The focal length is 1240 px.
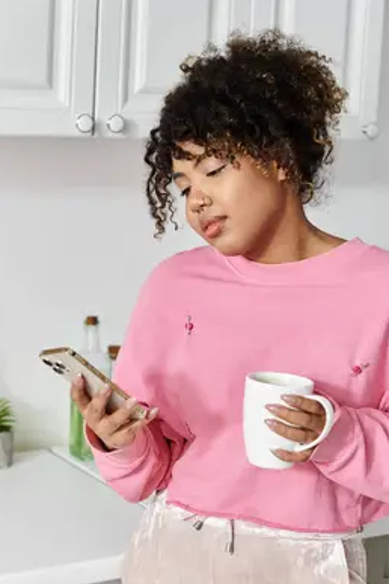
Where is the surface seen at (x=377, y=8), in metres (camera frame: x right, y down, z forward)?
(0.33, -0.51, 2.23)

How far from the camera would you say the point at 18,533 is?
1934 millimetres

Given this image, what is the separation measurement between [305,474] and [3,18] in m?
0.85

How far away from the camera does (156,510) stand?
5.37 ft

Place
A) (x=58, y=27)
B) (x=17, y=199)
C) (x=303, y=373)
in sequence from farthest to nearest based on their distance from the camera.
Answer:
(x=17, y=199) → (x=58, y=27) → (x=303, y=373)

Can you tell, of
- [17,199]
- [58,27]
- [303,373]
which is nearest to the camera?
[303,373]

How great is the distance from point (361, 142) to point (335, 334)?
1.22 meters

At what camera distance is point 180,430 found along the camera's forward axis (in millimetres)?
1656

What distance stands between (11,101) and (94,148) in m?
0.46

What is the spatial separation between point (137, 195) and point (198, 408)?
93 cm

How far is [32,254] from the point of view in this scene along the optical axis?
2370 mm

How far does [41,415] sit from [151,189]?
891 millimetres

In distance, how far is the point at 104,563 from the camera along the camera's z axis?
1.84 m

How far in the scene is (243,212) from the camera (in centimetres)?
152

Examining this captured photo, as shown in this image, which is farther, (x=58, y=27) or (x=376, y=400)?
(x=58, y=27)

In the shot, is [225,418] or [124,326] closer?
[225,418]

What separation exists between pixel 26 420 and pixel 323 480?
991 millimetres

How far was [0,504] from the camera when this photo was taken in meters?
2.08

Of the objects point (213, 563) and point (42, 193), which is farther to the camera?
point (42, 193)

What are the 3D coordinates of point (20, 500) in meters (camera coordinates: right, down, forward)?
(-0.29, 0.35, 2.10)

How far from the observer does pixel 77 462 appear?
2.33 metres

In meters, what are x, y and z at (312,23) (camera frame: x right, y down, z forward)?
(0.21, -0.47, 2.18)

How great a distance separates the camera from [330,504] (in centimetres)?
156
